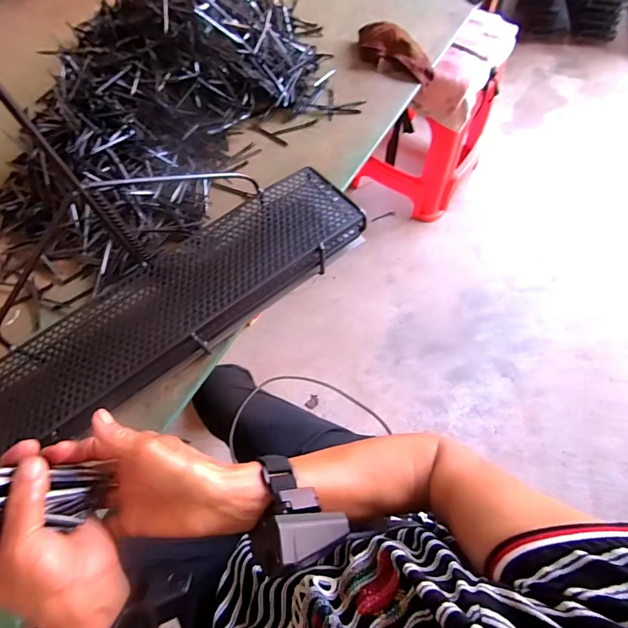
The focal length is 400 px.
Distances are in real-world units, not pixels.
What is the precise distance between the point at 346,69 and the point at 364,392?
2.560ft

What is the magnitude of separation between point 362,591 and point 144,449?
0.568 feet

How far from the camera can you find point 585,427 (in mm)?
1042

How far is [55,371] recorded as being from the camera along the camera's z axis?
1.751ft

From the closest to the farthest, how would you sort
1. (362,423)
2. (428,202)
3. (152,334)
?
(152,334) < (362,423) < (428,202)

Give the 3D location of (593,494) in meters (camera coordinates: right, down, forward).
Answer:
(0.714, 0.462, 1.029)

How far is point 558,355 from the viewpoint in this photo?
1098 mm

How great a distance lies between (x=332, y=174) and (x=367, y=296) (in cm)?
52.9

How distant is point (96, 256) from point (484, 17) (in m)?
1.037

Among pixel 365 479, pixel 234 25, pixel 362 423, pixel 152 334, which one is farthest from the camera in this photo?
pixel 362 423

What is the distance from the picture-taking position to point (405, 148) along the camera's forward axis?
118.2 cm

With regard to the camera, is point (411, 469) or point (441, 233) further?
point (441, 233)

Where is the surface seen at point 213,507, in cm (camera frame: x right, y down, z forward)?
(-7.1, 13.7, 28.5)

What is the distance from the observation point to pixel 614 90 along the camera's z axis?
1.329 m

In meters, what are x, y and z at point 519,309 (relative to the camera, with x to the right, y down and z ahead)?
(0.578, -0.014, 1.130)

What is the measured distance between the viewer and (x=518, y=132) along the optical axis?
1405mm

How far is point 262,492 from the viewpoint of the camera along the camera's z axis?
0.300 meters

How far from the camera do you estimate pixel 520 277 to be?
1155 millimetres

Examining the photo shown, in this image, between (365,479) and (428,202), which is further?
(428,202)

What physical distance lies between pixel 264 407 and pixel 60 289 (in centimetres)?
39.1

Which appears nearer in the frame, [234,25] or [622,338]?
[234,25]

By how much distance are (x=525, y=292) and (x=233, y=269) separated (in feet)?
2.977

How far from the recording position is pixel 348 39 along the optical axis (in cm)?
85.9
